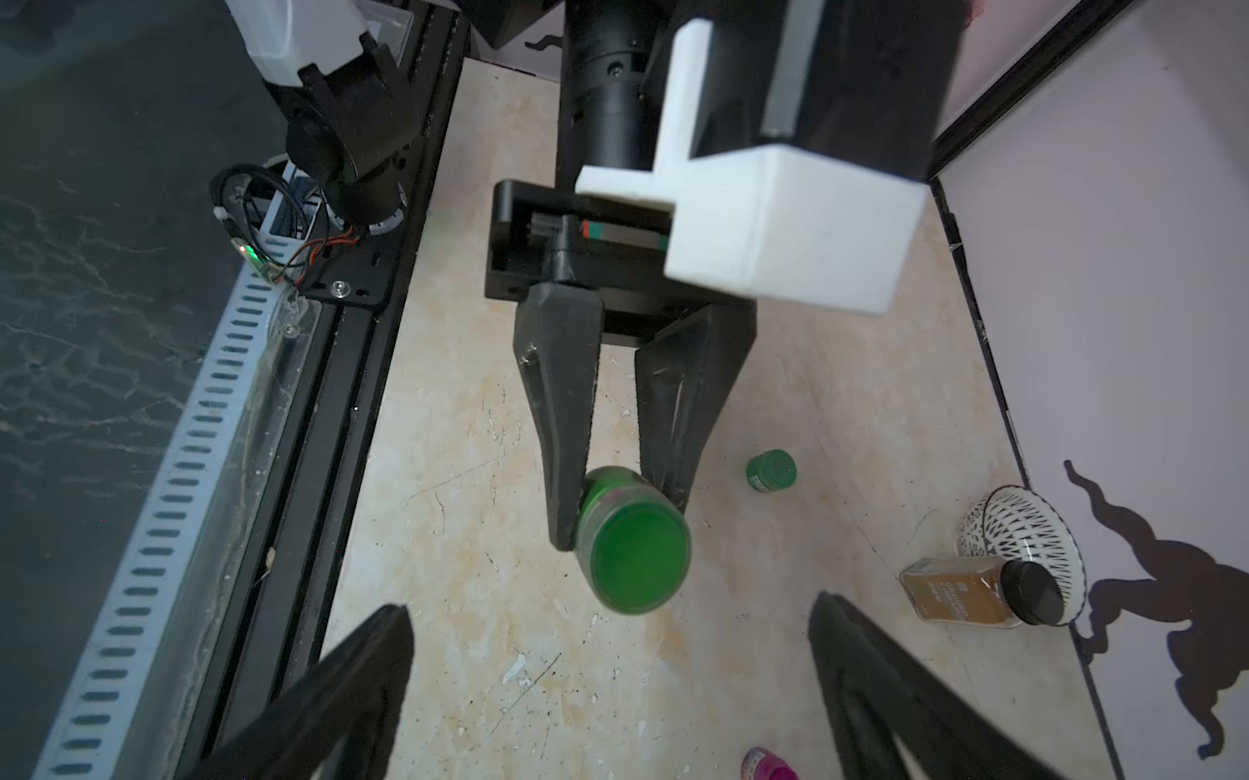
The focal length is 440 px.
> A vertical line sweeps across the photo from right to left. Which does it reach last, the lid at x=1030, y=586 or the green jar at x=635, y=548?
The green jar
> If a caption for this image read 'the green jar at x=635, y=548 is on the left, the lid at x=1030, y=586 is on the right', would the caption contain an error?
No
